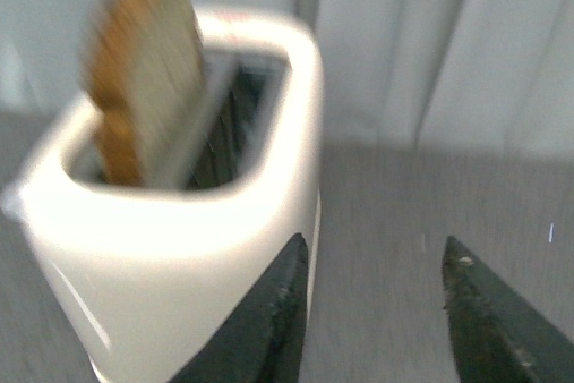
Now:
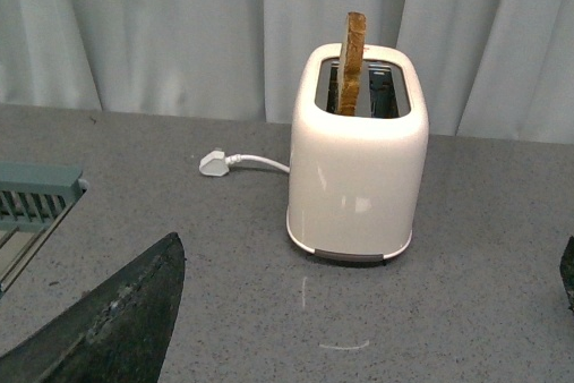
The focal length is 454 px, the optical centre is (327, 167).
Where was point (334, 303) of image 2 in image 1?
out of view
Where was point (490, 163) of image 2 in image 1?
[458, 195]
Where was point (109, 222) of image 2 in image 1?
out of view
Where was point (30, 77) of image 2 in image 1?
out of view
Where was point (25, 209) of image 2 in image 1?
out of view
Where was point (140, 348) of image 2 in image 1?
on the gripper
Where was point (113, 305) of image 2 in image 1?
on the gripper
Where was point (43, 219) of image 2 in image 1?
out of view
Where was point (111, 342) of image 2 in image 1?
on the gripper
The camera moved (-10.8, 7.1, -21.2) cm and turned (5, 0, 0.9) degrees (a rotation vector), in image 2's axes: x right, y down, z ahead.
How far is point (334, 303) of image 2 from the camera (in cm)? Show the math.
Same point in image 1: out of view, so can't triangulate
Depth ≈ 43.6 cm
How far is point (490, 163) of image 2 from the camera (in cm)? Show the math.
Same point in image 1: (458, 195)
Lens distortion: small
Corrected for the turn = (458, 195) rotated by (-5, 0, -0.9) degrees = (460, 233)
Parallax in y = 233 − 163 = 70 px
Pixels from centre = 233 − 167 = 66 px
Depth = (focal length × move down − pixels from centre × move ahead) ÷ parallax = (454 × 7.1 − 66 × (-21.2)) ÷ 70 = (3223.4 − (-1399.2)) ÷ 70 = 4622.6 ÷ 70 = 66.0 cm
